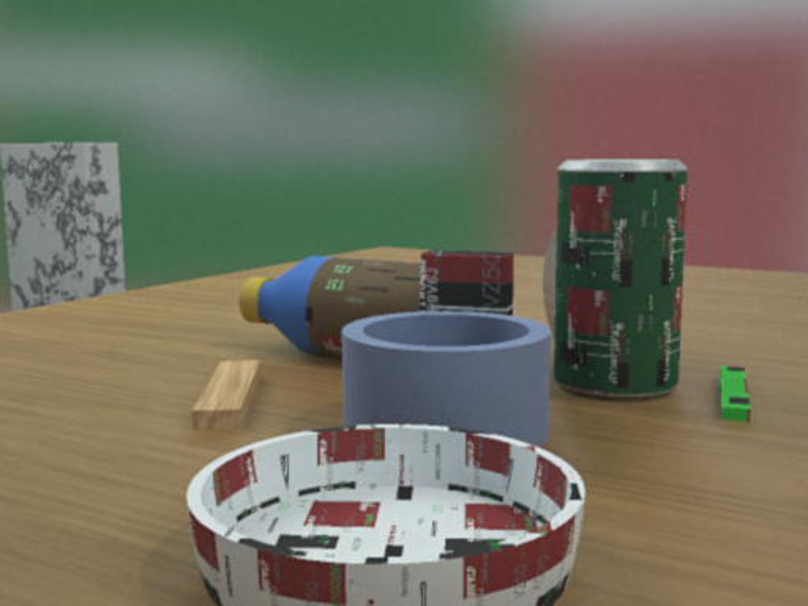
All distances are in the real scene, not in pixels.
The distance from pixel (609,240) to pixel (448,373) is 134 millimeters.
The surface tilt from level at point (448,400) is 90 degrees.
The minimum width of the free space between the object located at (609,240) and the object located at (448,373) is 42 millimeters.
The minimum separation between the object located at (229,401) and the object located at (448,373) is 49 millimeters.
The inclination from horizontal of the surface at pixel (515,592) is 81 degrees.
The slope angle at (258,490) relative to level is 80 degrees.
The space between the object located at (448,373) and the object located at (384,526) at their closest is 34 millimeters.
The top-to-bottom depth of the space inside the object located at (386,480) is 22 millimeters.
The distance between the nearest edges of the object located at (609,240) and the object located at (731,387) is 21 millimeters.
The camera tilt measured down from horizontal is 9 degrees.
